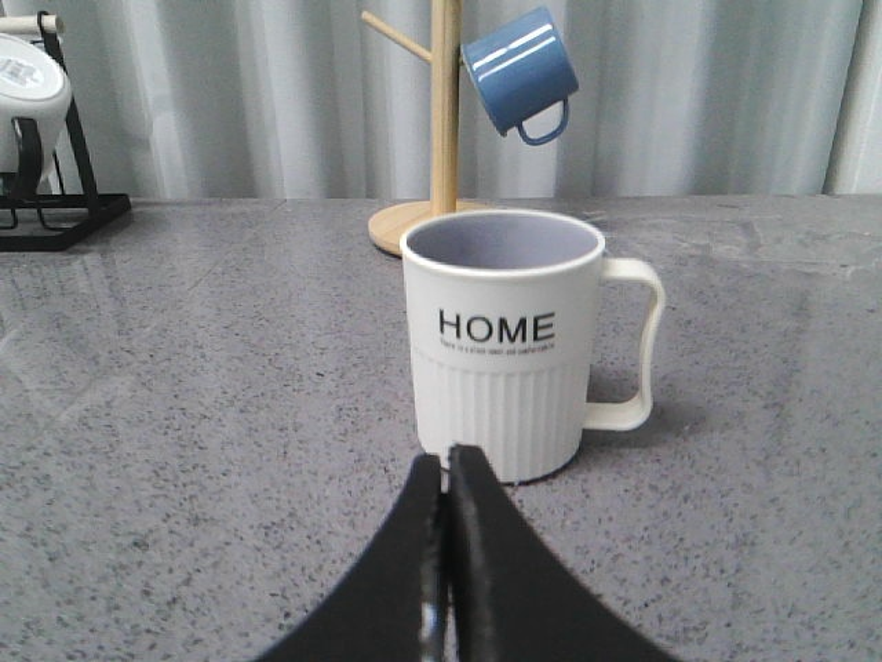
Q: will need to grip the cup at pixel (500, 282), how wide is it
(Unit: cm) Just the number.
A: 9.8
